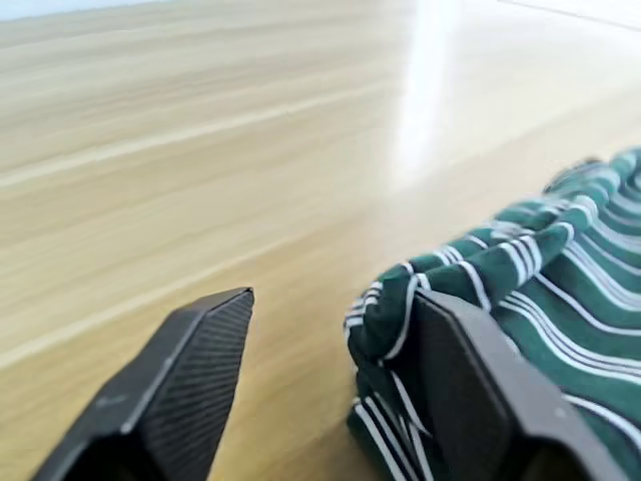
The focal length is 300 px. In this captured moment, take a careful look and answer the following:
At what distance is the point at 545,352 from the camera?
0.12 m

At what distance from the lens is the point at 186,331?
65mm

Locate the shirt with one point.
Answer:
(522, 270)

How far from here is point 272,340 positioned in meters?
0.12

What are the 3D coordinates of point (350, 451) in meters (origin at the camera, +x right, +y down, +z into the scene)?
(0.008, 0.060, 0.096)

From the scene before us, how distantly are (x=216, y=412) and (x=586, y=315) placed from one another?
144 mm

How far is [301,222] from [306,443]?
9.9 cm

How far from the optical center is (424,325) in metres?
0.08

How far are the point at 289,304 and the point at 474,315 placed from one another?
75 millimetres

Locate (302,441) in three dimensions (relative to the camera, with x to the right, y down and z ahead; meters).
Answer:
(-0.007, 0.058, 0.098)

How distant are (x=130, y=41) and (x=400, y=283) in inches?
16.91

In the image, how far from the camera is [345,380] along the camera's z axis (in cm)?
10.7

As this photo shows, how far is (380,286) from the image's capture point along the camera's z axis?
0.291 feet

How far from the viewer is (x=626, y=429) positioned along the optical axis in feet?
0.32

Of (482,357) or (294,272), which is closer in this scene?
(482,357)

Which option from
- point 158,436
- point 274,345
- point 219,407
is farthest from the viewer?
point 274,345

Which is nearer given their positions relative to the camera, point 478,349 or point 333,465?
point 478,349

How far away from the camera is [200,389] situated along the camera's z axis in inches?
2.62
